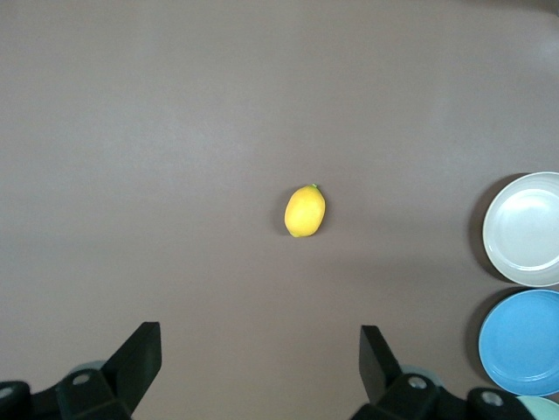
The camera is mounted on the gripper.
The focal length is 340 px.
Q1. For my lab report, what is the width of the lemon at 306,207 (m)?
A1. About 0.062 metres.

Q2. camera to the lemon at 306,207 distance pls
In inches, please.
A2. Its depth is about 21.4 inches.

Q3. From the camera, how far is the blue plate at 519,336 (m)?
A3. It's 0.607 metres away.

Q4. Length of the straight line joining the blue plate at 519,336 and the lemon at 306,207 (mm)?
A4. About 459 millimetres apart.

